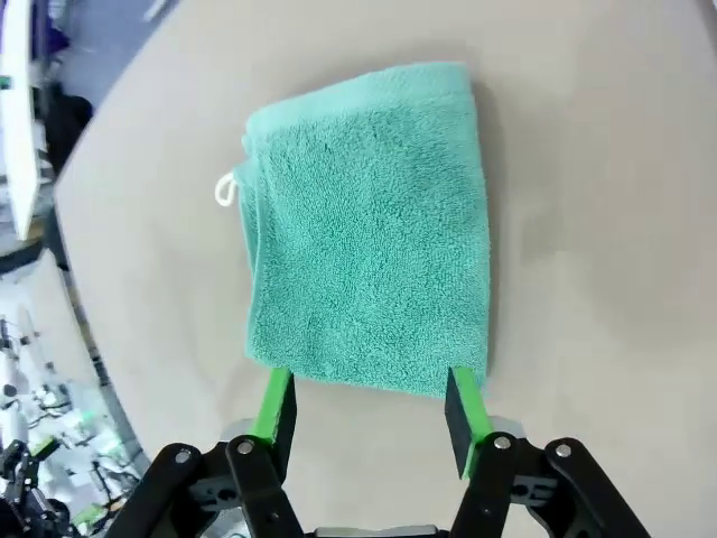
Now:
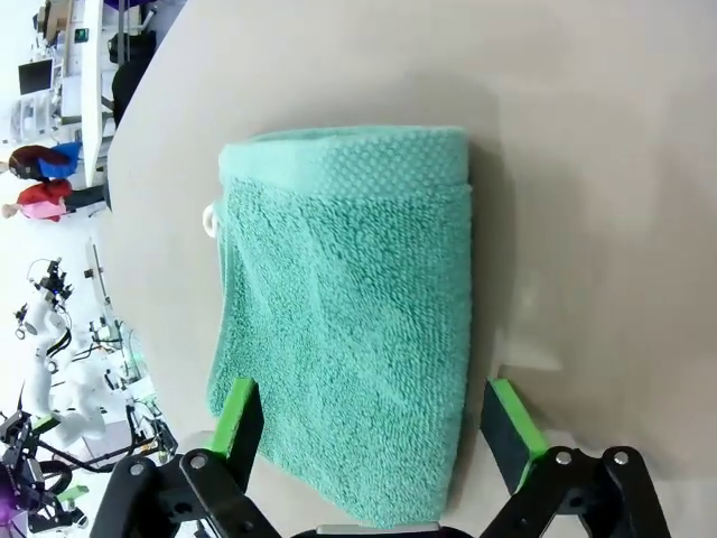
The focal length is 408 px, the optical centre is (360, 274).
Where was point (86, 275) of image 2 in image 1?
[22, 342]
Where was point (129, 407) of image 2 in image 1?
[95, 463]
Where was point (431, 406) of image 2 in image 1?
[476, 248]
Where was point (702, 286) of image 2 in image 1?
[623, 125]
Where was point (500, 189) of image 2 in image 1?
[488, 100]
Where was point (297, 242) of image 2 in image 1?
[354, 153]
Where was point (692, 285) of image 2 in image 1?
[617, 126]
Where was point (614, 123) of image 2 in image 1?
[551, 50]
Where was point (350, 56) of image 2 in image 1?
[362, 35]
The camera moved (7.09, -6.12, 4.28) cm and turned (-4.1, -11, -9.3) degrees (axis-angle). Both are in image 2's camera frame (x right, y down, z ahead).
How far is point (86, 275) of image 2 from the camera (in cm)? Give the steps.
Match in image 1: (22, 342)
Lens distortion: too large to triangulate
Depth by eye ≈ 335.2 cm
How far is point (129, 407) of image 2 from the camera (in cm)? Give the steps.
Match in image 1: (95, 463)
Lens distortion: too large to triangulate
Depth by eye ≈ 152.9 cm
